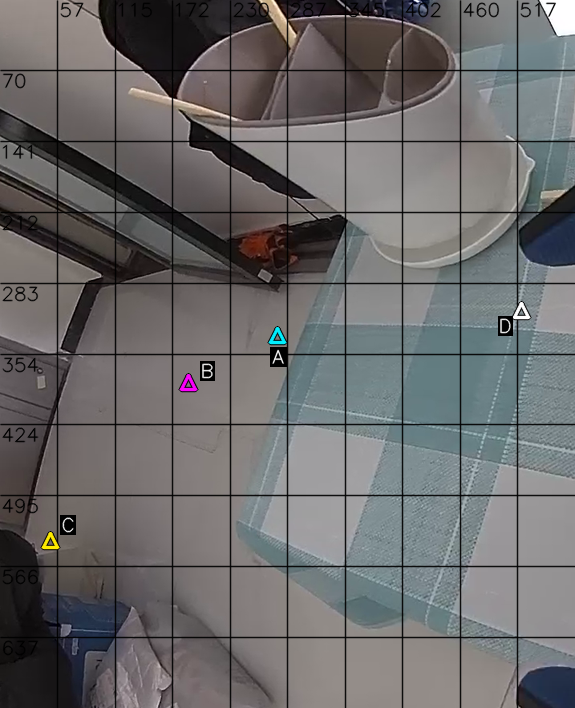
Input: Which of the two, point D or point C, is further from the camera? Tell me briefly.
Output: point C
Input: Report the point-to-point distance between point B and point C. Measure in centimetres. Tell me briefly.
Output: Just about 103.6 centimeters.
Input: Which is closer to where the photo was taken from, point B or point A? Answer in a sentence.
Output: Point A is the nearer one.
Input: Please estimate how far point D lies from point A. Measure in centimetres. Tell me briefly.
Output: Somewhere around 86.6 centimeters.
